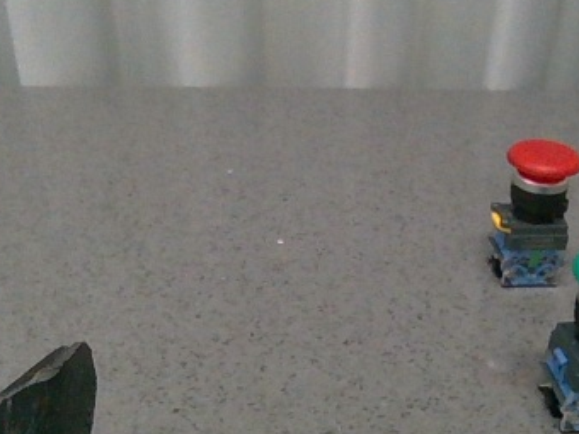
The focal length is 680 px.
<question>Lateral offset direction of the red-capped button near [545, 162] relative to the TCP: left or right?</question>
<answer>right</answer>
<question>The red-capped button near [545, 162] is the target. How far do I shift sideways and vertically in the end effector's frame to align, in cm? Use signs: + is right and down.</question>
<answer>(11.7, 8.5)</answer>
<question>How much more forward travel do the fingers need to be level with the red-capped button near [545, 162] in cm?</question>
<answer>23.9</answer>
